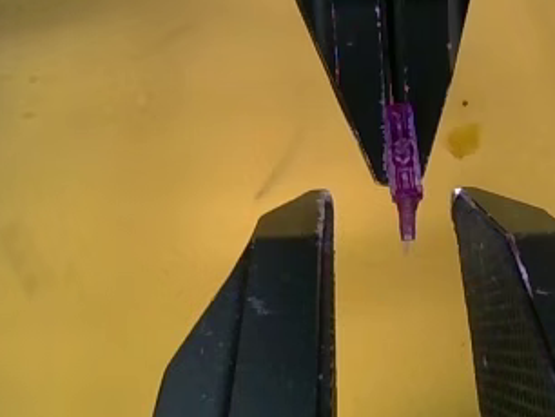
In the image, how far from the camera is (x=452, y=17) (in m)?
0.108

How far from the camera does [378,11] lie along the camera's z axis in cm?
10.7

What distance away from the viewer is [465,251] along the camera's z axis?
0.352 feet

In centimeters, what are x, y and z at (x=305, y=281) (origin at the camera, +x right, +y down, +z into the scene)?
(0.3, 0.8, 7.4)

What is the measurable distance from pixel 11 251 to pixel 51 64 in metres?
0.076

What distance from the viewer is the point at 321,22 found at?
0.109m

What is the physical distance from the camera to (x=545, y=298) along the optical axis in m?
0.069

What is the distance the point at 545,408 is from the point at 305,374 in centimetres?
2.2

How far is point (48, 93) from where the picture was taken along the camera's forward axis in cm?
27.2

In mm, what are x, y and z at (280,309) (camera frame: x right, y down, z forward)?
(0, 10, 72)

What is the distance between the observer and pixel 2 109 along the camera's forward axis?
27.5cm

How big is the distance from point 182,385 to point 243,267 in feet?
0.052

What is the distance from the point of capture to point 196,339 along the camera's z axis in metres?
0.072

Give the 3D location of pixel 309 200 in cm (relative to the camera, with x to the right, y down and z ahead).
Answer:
(0.5, -0.1, 10.0)

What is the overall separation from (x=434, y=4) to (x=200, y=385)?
7.0cm

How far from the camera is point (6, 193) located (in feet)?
0.850

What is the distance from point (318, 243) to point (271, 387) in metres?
0.020
